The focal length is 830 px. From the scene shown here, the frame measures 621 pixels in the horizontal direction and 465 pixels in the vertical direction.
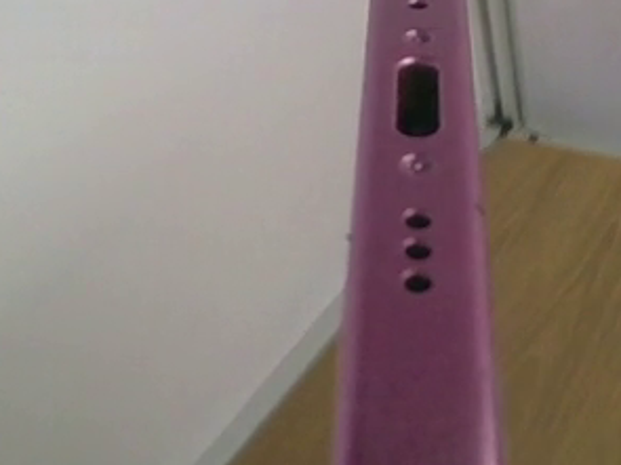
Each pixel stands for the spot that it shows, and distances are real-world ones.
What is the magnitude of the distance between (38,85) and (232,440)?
0.882 feet

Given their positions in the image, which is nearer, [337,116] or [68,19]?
[68,19]

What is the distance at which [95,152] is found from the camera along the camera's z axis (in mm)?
445

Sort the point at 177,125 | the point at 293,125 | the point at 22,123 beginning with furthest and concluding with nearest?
1. the point at 293,125
2. the point at 177,125
3. the point at 22,123

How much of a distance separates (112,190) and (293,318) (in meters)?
0.198

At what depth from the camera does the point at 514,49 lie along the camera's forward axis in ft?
2.365

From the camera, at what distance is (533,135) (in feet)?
2.362

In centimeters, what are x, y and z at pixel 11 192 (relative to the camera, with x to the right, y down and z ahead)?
(-14.1, -1.9, 41.5)

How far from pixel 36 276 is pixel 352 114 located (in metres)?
0.264

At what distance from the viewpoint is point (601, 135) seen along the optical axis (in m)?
0.725

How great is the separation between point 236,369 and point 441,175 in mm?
512

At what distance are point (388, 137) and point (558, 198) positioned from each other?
23.06 inches

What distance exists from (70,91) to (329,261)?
0.260 m

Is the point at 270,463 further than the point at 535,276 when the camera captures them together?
No

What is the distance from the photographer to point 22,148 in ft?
1.358

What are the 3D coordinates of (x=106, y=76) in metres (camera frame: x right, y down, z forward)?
(-0.103, -0.080, 0.440)

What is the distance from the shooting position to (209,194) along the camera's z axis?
516mm

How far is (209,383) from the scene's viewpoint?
55.7cm

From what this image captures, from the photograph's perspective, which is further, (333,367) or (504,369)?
(333,367)

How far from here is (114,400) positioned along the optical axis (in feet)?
1.630

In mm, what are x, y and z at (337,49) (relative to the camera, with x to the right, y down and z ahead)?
(20, -127, 577)

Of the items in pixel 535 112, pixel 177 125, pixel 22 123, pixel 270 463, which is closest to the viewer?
pixel 22 123

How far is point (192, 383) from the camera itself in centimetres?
54.4
